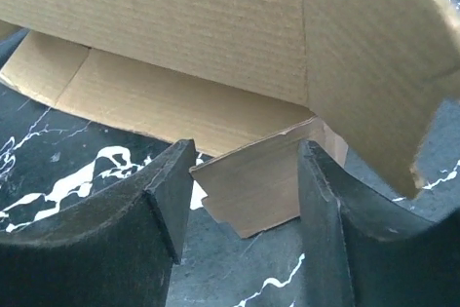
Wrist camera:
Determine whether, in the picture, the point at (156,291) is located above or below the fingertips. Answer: below
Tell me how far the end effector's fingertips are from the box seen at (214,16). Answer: approx. 0.051m
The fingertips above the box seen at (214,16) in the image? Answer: no
